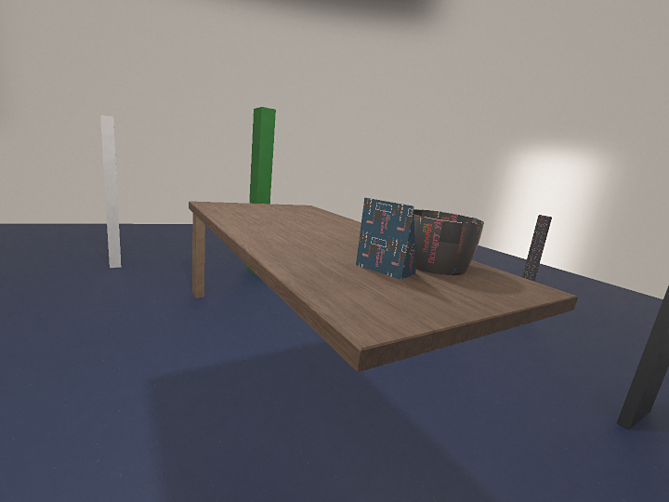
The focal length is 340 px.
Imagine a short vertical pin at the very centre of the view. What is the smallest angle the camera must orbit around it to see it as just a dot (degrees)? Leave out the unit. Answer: 76
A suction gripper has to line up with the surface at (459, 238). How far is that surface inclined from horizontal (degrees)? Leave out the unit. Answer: 87
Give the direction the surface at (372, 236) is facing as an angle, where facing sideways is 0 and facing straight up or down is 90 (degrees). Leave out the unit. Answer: 0
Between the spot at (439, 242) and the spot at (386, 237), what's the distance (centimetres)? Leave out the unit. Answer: 10.8
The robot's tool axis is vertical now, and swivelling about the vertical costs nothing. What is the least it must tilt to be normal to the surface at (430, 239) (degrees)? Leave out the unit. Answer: 85
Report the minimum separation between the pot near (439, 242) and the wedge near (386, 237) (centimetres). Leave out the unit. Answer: 3.0
